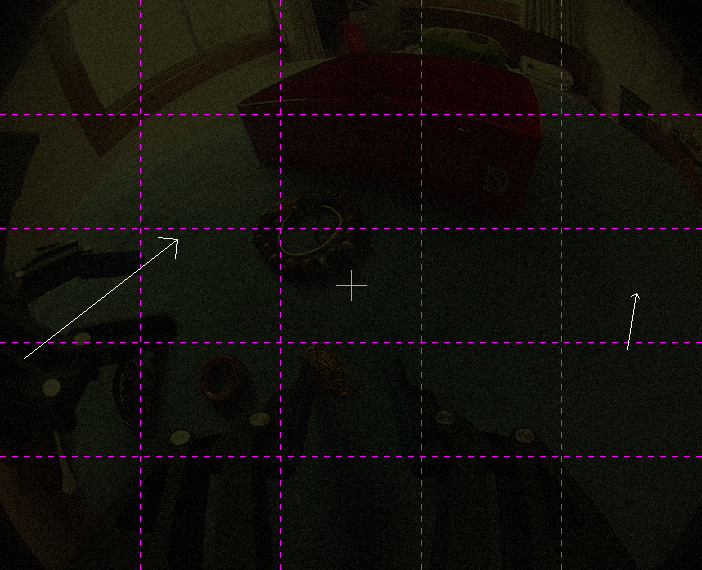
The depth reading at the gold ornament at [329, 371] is 126 millimeters.
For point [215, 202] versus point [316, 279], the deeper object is point [215, 202].
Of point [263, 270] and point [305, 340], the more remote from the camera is point [263, 270].
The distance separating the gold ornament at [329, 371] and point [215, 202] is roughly 189 millimeters.
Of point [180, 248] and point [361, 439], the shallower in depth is point [361, 439].
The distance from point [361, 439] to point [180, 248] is 200 millimeters.
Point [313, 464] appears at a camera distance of 108 millimeters.
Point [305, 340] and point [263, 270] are 57 millimeters apart.
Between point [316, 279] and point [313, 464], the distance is 101 millimeters.
